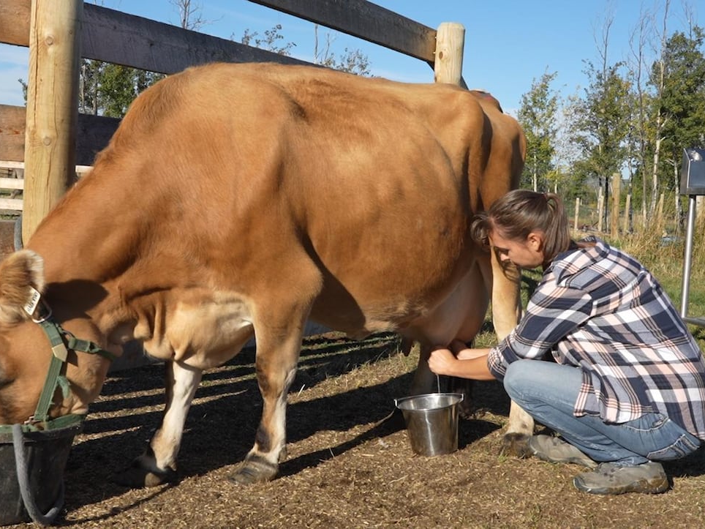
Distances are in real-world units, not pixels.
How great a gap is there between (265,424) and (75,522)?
39.6 inches

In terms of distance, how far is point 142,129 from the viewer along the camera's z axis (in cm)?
381

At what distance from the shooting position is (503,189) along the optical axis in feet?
16.9

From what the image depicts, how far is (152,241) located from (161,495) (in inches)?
45.7

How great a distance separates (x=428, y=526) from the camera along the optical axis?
356cm

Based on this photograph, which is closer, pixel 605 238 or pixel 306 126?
pixel 306 126

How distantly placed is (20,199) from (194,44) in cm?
1453

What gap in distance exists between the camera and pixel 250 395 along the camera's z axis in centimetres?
573

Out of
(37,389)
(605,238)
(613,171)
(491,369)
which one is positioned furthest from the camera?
(613,171)

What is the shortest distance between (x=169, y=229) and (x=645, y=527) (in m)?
2.44

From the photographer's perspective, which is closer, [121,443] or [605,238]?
[121,443]

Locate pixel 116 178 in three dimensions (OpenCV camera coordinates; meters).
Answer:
(-1.04, -0.38, 3.65)

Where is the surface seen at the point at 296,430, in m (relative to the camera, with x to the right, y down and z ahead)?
(-0.34, 0.99, 4.99)

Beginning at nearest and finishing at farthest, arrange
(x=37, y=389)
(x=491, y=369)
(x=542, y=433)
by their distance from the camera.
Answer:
(x=37, y=389) → (x=491, y=369) → (x=542, y=433)

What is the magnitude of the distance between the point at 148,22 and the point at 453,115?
6.32 feet

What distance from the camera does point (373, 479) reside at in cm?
416

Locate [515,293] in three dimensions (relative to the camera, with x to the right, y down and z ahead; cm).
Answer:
(99, 17, 506)

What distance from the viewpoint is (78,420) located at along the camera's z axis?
3619mm

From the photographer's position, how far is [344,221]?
4.22m

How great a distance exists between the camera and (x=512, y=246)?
3.98 meters

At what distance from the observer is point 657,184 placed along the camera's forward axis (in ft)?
102

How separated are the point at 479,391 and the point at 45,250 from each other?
3.59m

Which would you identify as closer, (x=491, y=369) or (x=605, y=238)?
(x=491, y=369)
